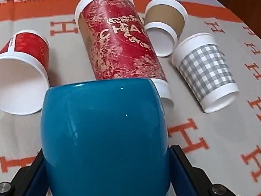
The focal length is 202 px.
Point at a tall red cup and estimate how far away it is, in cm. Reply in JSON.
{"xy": [123, 42], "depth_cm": 18.2}
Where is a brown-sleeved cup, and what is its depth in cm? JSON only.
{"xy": [164, 26], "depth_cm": 24.7}
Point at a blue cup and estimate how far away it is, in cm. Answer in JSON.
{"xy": [107, 170], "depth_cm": 7.3}
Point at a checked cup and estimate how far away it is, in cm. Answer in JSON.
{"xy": [207, 72], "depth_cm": 20.6}
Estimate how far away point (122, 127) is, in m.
0.076
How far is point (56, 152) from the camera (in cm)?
7.8
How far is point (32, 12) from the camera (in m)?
0.318
